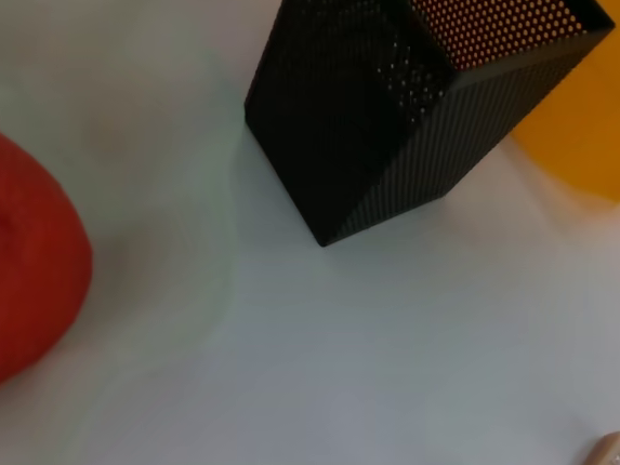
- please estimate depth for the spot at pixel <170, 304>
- 23.8 cm
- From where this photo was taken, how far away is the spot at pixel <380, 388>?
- 25.0 cm
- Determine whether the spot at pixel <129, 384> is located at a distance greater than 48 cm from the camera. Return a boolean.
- false
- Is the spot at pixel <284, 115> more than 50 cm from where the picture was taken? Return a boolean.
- false
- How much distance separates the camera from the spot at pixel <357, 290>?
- 26.6 cm
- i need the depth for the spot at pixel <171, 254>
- 24.5 cm
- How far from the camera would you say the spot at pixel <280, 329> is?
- 24.7 cm
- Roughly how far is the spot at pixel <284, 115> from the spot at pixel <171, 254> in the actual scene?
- 6.9 cm
